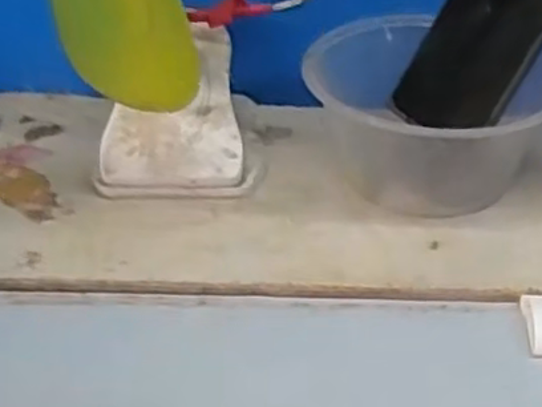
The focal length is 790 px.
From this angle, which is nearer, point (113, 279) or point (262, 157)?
point (113, 279)

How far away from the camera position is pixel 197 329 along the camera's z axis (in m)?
0.46

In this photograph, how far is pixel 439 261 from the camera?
0.48 m

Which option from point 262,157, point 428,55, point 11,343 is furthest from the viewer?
point 262,157

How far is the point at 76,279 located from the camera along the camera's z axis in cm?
48.8

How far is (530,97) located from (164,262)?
0.830 ft

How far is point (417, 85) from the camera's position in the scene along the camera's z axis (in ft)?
1.71

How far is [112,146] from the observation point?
1.789 ft

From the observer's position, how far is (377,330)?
0.45 meters

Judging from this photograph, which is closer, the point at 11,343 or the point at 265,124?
the point at 11,343

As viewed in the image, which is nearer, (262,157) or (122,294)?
(122,294)

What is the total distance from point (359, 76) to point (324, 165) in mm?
65

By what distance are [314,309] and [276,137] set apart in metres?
0.19

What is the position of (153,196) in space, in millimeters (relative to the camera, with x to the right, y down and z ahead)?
(-72, -3, 541)

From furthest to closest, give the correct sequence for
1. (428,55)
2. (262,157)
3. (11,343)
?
(262,157), (428,55), (11,343)

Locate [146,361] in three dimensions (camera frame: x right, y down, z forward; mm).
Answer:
(-64, 85, 437)

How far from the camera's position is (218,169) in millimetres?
541

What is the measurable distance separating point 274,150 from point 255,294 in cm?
13.7

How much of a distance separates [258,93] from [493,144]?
212 mm

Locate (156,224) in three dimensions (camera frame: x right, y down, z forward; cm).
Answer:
(-6.9, 1.5, 52.4)

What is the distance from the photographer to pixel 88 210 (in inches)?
21.26

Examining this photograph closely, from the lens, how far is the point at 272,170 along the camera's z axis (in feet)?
1.84

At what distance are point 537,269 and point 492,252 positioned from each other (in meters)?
0.03
